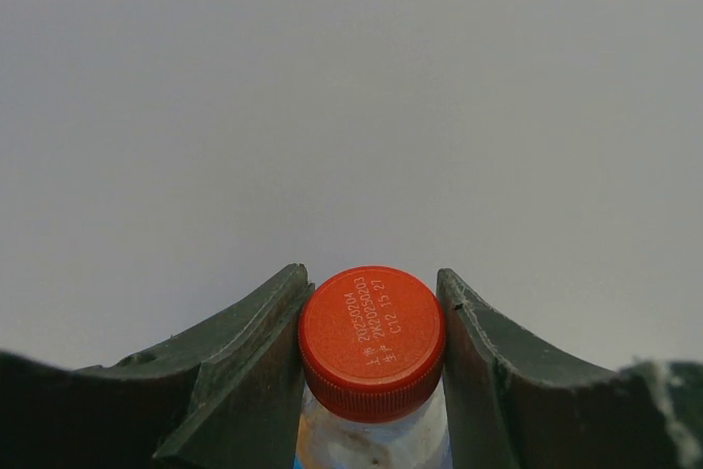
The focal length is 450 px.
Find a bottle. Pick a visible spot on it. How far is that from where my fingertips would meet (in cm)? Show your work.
Where the fingertips would meet: at (372, 276), depth ≈ 14.9 cm
Bottle: at (369, 307), depth ≈ 11.2 cm
Forward = object depth - fingertip depth = 11.2 - 14.9 = -3.7 cm
Right of the fingertips ≈ 0.1 cm
Down from the fingertips ≈ 0.4 cm
Total distance = √(forward² + right² + down²) = √((-3.7)² + 0.1² + 0.4²) = 3.7 cm
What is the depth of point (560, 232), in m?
0.422
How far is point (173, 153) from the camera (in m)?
0.272
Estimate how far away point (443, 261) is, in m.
0.390
